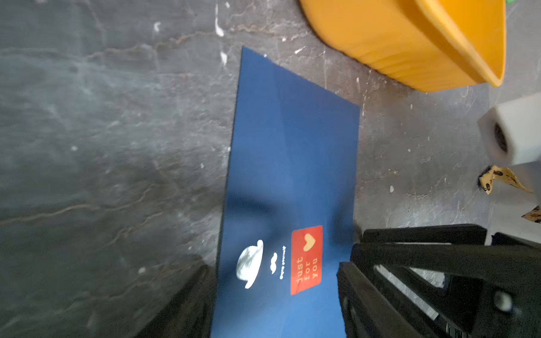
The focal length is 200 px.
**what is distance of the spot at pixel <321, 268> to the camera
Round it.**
Its depth is about 0.14 metres.

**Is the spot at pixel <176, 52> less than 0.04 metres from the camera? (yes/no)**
no

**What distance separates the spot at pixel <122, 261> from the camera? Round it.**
It's roughly 0.08 metres from the lens.

